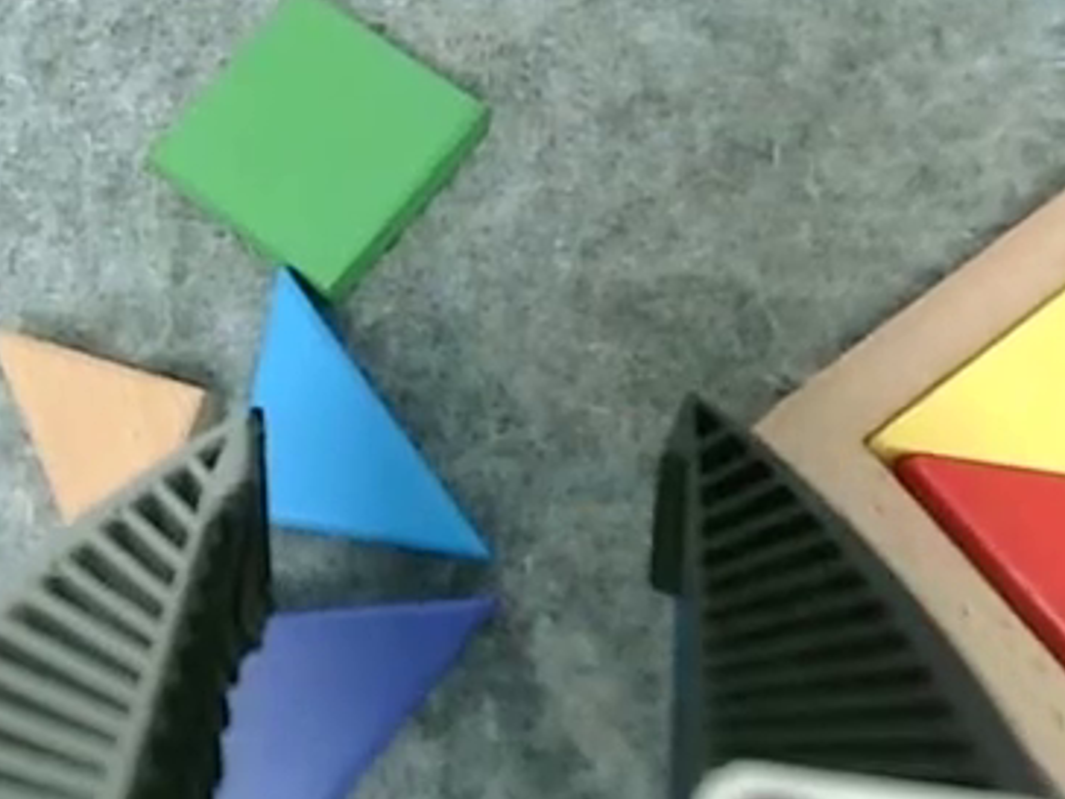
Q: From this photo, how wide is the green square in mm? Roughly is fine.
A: 35
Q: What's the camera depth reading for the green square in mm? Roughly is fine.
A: 185
